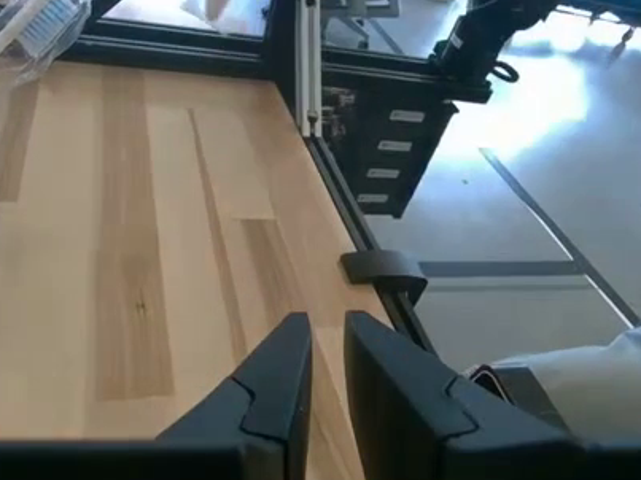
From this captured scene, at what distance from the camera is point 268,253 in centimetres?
35.4

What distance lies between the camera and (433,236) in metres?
1.88

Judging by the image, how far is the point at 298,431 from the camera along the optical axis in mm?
66

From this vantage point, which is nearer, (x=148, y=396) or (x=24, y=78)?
(x=24, y=78)

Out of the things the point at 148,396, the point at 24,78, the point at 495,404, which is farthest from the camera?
the point at 148,396

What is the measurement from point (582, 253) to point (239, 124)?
193.0 centimetres

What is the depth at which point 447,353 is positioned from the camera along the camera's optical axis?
4.852ft

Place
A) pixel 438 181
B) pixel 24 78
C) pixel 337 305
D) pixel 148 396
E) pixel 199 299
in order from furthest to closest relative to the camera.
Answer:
pixel 438 181 > pixel 337 305 > pixel 199 299 > pixel 148 396 > pixel 24 78

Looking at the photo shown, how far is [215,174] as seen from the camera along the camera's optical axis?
0.41m

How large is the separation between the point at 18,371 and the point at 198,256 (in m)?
0.13

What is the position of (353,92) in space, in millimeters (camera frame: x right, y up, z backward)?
(37, 169, -594)

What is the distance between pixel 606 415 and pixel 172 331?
538mm

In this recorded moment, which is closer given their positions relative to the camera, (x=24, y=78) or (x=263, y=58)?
(x=24, y=78)

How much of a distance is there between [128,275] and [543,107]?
129.21 inches

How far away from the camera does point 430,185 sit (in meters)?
2.14

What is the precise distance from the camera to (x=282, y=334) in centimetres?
9.2

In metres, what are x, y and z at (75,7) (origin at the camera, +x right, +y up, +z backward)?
(-0.102, 0.097, -0.205)

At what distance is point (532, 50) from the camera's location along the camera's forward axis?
13.177 ft

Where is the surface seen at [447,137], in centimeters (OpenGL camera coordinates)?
(60.7, 49.4, -251.9)

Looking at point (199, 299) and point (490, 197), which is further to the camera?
point (490, 197)

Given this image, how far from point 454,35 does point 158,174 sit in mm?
422

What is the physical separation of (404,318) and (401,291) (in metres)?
0.03

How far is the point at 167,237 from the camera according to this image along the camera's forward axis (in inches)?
13.31
